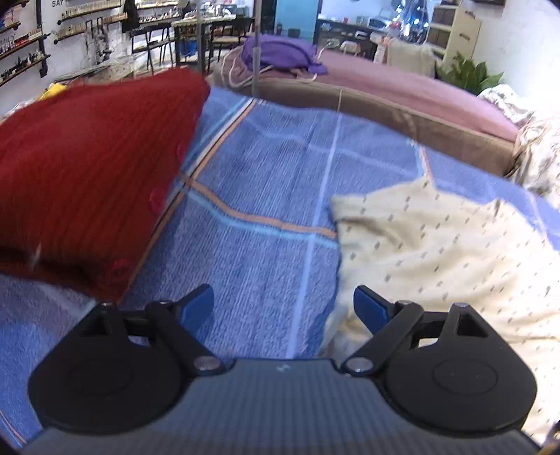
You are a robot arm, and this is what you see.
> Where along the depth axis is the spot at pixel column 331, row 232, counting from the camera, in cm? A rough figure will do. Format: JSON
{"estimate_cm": 27}
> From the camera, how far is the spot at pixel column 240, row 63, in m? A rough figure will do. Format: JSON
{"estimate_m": 0.75}
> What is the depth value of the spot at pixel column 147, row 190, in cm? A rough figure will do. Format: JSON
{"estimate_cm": 14}
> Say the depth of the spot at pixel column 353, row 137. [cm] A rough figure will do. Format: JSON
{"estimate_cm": 39}
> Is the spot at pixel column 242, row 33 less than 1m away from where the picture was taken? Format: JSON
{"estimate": false}
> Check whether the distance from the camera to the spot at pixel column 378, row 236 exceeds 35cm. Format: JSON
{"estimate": false}
